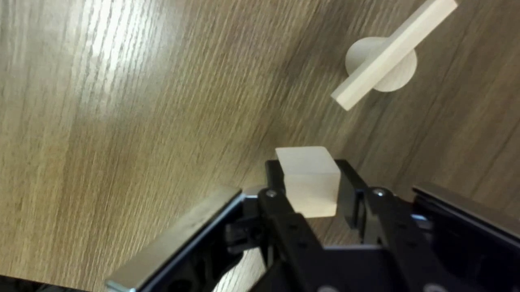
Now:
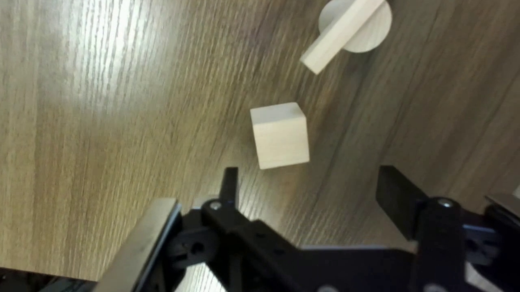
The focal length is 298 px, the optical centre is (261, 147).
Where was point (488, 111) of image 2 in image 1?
[496, 147]
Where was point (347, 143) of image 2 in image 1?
[363, 171]
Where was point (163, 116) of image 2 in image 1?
[191, 138]
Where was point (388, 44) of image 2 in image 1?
[407, 81]
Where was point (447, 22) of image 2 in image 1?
[462, 65]
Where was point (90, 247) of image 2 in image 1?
[107, 261]
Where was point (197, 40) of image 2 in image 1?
[230, 70]
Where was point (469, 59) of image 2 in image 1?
[481, 99]
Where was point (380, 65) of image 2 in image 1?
[399, 101]
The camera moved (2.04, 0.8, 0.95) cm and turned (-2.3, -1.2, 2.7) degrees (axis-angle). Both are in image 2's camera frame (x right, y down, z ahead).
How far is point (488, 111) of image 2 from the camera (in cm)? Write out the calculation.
Same point in image 1: (496, 147)
Lens distortion: small
Without the rotation = (496, 147) rotated by (2.3, 1.2, -2.7) degrees = (506, 124)
Disparity in x = 506 − 488 = 18 px
Pixels from centre = 506 − 261 = 245 px
Depth = (focal length × move right − pixels from centre × move ahead) / disparity = (298 × 2.04 − 245 × 0.95) / 18 = (607.92 − 232.75) / 18 = 375.17 / 18 = 20.8 cm
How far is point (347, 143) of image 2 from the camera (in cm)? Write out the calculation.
Same point in image 1: (363, 171)
Lens distortion: small
Without the rotation = (363, 171) rotated by (2.3, 1.2, -2.7) degrees = (371, 154)
Disparity in x = 371 − 347 = 24 px
Pixels from centre = 371 − 261 = 110 px
Depth = (focal length × move right − pixels from centre × move ahead) / disparity = (298 × 2.04 − 110 × 0.95) / 24 = (607.92 − 104.5) / 24 = 503.42 / 24 = 21.0 cm
